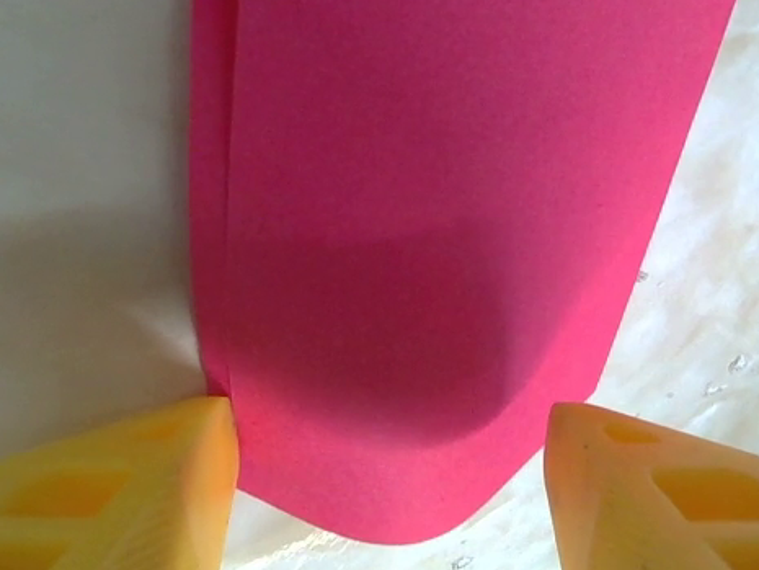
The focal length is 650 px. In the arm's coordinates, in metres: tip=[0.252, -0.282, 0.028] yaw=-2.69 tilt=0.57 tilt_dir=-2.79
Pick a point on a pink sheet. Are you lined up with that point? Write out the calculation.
Pink sheet: pixel (451, 69)
Where the gripper would land: (360, 390)
Gap right in the image: about 0.017 m
Gap up in the image: about 0.049 m
Image right, in the arm's axes = (cos(yaw), sin(yaw)) = (cos(-2.69), sin(-2.69)) = (-0.900, -0.436)
Image up, in the arm's axes = (-sin(yaw), cos(yaw)) = (0.436, -0.900)
Move = gap right * image right + gap up * image up = 0.017 * (-0.900, -0.436) + 0.049 * (0.436, -0.900) = (0.006, -0.052) m
Target = tip + move = (0.252, -0.282) + (0.006, -0.052) = (0.258, -0.334) m
Distance to move = sqrt(0.006^2 + (-0.052)^2) = 0.052 m
Lined up (within 0.02 m)? 0.052 >= 0.02, so no
